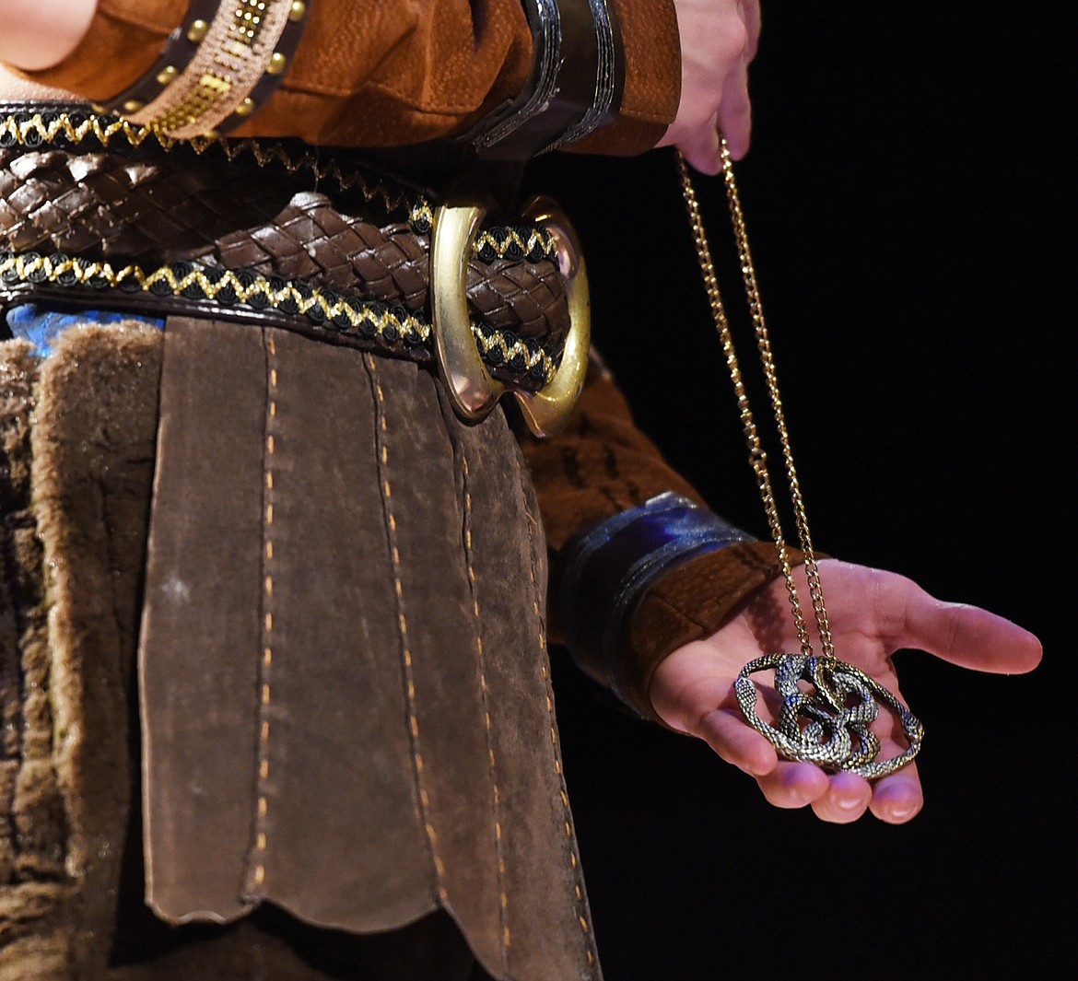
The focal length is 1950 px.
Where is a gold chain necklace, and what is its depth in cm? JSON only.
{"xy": [833, 683], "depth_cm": 70.0}
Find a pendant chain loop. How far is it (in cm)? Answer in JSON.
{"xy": [747, 411], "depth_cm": 75.7}
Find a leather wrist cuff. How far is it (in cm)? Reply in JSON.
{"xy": [626, 580], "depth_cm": 77.1}
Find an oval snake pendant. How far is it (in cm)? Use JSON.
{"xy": [826, 714], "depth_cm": 68.5}
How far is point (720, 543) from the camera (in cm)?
77.0
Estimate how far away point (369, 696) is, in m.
0.57
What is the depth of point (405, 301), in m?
0.63
